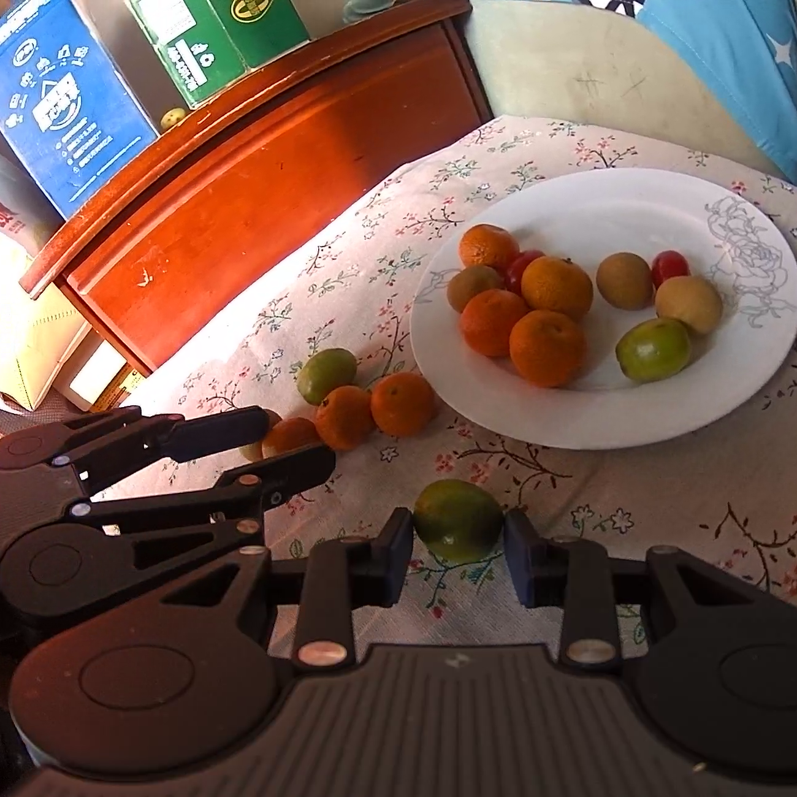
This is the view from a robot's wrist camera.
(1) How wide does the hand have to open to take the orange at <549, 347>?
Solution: 3.1 cm
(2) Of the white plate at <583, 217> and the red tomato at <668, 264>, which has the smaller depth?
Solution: the red tomato
